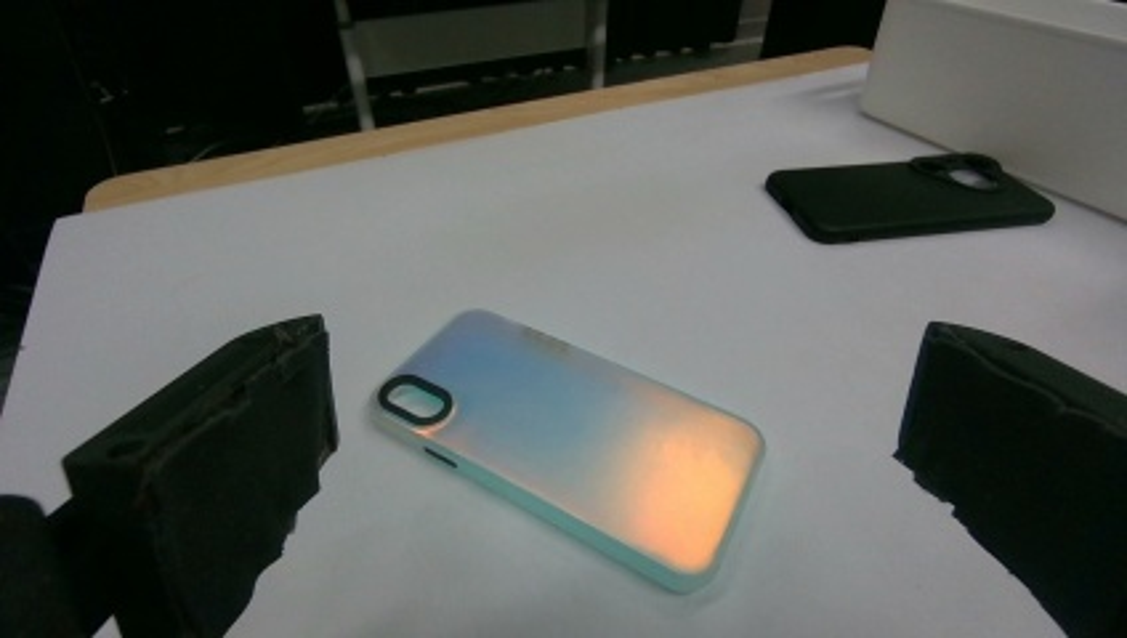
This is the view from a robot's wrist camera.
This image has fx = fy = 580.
How long is the iridescent phone located at 599,447 at its longest point?
5.7 in

In three-dimensional space, how far apart are the black phone located at 942,192 and the iridescent phone located at 599,447?
11.7 in

Who's farther from the camera here, the iridescent phone located at 599,447 or the black phone located at 942,192?
The black phone

